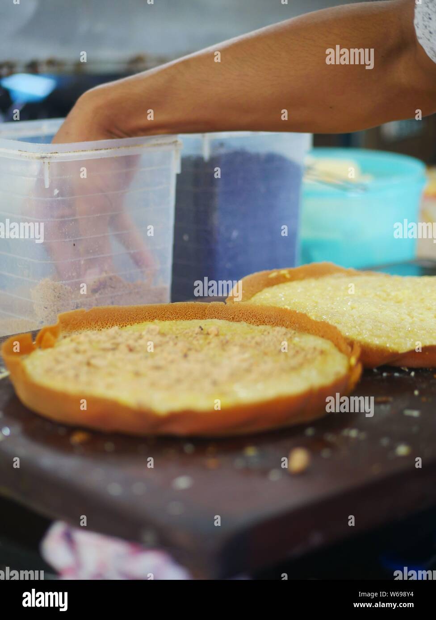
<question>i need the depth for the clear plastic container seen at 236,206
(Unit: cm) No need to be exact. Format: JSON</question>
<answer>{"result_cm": 111}</answer>
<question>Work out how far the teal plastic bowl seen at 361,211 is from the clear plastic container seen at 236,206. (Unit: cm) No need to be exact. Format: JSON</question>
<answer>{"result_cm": 22}</answer>
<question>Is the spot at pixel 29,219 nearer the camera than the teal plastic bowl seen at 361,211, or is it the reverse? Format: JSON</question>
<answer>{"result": "spot at pixel 29,219"}</answer>
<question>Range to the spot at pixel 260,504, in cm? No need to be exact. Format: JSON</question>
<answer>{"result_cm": 68}</answer>
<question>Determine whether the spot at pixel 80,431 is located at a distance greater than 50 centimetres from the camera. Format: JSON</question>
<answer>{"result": true}</answer>
